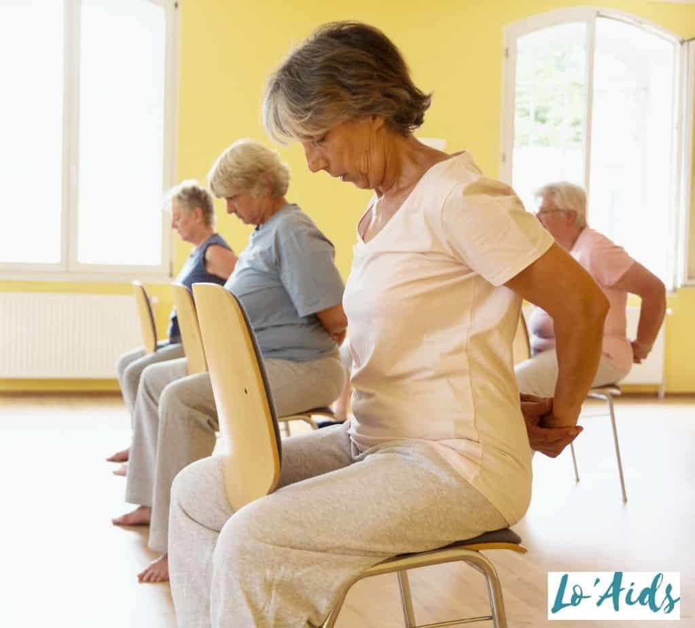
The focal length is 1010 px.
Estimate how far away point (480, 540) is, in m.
1.521
